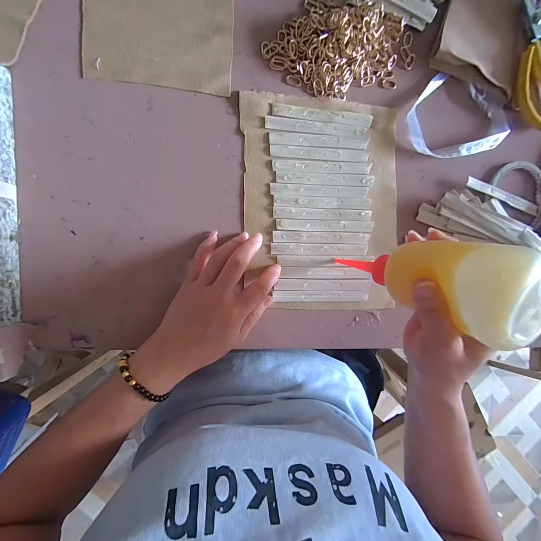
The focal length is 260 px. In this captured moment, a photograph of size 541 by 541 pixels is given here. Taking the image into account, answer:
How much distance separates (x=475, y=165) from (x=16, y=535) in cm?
58.2

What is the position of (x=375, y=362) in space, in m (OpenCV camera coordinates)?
(0.172, 0.150, 0.422)

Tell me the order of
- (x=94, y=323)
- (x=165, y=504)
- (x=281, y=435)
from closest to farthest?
(x=165, y=504) < (x=281, y=435) < (x=94, y=323)

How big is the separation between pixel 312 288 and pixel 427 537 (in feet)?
0.709

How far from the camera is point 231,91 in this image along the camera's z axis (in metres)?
0.281

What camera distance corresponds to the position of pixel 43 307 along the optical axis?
26.9 centimetres

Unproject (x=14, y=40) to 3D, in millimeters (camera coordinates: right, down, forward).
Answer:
(-247, -222, 250)

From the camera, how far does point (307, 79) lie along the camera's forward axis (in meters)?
0.289

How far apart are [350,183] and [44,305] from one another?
35.9cm

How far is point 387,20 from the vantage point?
0.951ft

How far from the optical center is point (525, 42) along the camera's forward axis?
305 millimetres

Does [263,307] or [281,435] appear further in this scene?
[263,307]

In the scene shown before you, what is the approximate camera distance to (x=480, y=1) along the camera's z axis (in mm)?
298

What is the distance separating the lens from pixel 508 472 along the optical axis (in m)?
1.130

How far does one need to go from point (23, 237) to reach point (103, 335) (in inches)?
5.04

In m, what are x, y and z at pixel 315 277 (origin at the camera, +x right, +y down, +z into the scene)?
(0.052, 0.008, 0.301)

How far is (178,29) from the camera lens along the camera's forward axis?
0.271 meters

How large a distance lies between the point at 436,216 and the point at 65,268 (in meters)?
0.420

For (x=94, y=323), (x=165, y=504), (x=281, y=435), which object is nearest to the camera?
(x=165, y=504)

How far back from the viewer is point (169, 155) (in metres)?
0.281

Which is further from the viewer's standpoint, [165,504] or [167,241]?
[167,241]

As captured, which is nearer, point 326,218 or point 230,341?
point 230,341

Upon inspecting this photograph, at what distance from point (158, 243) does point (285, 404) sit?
0.226 meters
